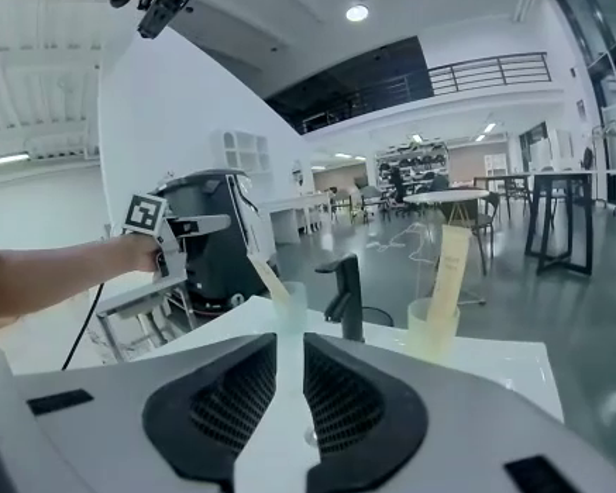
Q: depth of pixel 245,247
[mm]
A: about 1626 mm
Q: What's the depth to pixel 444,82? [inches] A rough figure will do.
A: about 160 in
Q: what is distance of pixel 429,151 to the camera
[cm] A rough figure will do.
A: about 480 cm
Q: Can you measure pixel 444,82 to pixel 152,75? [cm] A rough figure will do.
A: about 627 cm
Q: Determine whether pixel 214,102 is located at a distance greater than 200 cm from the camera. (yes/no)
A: yes
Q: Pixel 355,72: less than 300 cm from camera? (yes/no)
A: no
